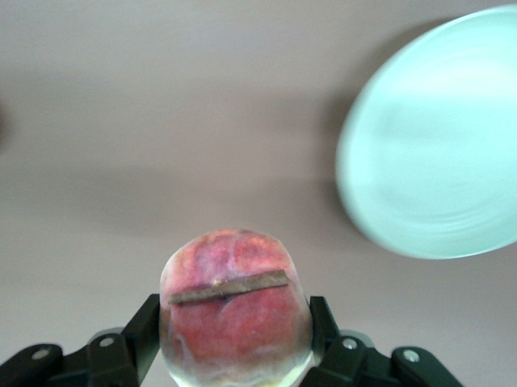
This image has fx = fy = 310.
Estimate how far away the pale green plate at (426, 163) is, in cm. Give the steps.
Physical size: about 21.0 cm
Opposite edges: (426, 33), (426, 257)
Size in the image = 257 - 33 = 224 px
Depth = focal length * physical size / size in the image = 310 * 21.0 / 224 = 29.1 cm
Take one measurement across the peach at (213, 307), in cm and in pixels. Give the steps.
Physical size: about 6.3 cm
Opposite edges: (161, 307), (308, 307)
Size in the image = 308 - 161 = 147 px
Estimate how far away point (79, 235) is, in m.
0.35
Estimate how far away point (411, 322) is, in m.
0.39
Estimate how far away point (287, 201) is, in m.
0.33
